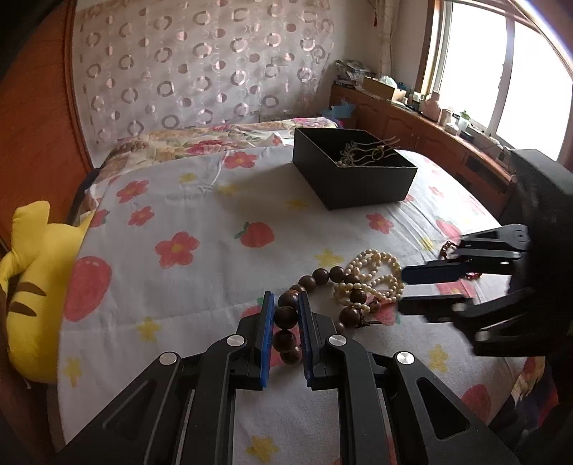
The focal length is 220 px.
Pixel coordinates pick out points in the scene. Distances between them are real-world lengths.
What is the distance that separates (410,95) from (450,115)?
1.503 ft

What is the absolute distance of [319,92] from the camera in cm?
181.0

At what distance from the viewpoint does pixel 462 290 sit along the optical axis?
0.595 feet

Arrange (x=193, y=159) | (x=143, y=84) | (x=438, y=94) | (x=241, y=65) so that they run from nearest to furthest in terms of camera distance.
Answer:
1. (x=193, y=159)
2. (x=438, y=94)
3. (x=143, y=84)
4. (x=241, y=65)

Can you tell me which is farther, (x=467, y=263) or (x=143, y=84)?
(x=143, y=84)

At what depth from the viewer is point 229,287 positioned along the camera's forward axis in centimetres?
17.1

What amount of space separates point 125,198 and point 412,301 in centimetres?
34.6

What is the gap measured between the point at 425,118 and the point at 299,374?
1817 mm

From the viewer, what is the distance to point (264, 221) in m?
0.227

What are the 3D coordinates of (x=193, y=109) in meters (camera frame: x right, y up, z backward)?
(-0.811, 1.170, -1.543)

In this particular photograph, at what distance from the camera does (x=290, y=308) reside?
11.8cm

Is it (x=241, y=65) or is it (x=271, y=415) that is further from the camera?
(x=241, y=65)

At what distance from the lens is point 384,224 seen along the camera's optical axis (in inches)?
9.53

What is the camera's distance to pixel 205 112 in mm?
1611

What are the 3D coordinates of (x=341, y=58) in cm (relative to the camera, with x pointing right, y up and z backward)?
(55.2, 186.6, -158.5)

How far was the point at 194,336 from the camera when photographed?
5.48 inches

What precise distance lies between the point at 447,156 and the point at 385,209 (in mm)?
1303

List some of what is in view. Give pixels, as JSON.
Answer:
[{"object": "red cord bracelet", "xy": [447, 247]}, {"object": "black box", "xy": [353, 166]}, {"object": "brown wooden bead bracelet", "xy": [287, 315]}, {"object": "white pearl necklace", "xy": [376, 275]}, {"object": "yellow plush toy", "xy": [32, 279]}]
